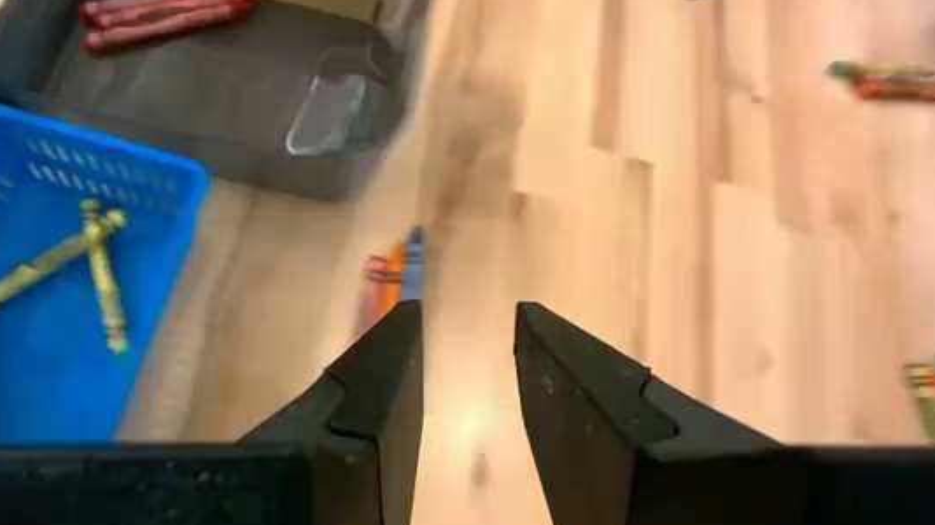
Input: Keeping the grey bin located at <268, 97> where it is, which way must the green-yellow crayon located at <90, 207> be moved to reach it, right or left?
Output: right
Input: How do I get the blue bin located at <4, 168> to the location of the grey bin located at <268, 97>? Answer in camera directions: left/right, up/down, forward/back.
Output: right: 108 millimetres; up: 47 millimetres; forward: 60 millimetres
Input: Does the gripper undershoot the green-yellow crayon located at <90, 207> with its fingertips when it advances 95 millimetres in its pointing direction?
Output: yes
Input: Using the grey bin located at <268, 97> as the origin, is the green-yellow crayon located at <90, 207> up or down along the image's vertical axis?
Output: down
